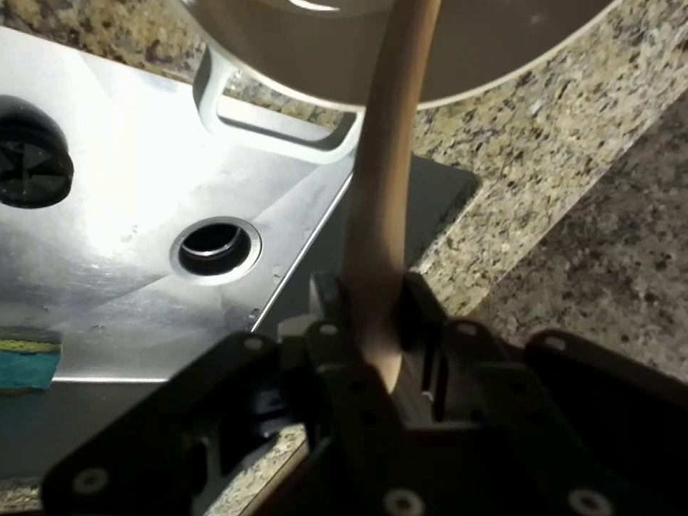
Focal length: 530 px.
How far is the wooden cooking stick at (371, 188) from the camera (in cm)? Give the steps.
Real size ≈ 1.8 cm
Edges: (352, 186), (407, 192)
Size in the image = √((407 − 352)² + (192 − 186)²) = 55 px
Distance from the camera = focal length × real size / size in the image = 530 × 1.8 / 55 = 17.3 cm
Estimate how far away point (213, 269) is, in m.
0.68
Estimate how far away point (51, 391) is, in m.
0.71
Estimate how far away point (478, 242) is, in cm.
51.2
